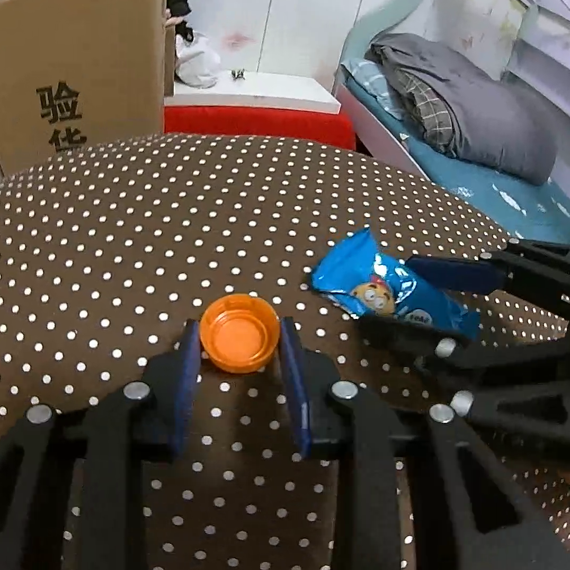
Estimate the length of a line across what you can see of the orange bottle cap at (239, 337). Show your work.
Real size ≈ 3.1 cm
Opposite edges: (239, 293), (239, 374)
Size in pixels = 374 - 293 = 81 px
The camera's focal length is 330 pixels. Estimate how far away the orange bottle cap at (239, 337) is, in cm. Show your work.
Distance = focal length × real size / size in pixels = 330 × 3.1 / 81 = 12.6 cm
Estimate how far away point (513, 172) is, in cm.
97.8
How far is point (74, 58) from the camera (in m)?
0.538
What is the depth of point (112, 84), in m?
0.611
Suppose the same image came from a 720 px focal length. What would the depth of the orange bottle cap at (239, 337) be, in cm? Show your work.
Distance = focal length × real size / size in pixels = 720 × 3.1 / 81 = 27.6 cm
